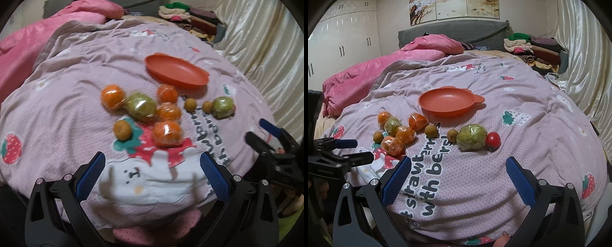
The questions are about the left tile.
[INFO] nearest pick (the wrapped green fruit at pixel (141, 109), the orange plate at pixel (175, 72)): The wrapped green fruit.
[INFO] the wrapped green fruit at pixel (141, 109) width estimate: 5.0 cm.
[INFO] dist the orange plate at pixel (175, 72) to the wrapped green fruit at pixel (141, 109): 16.7 cm.
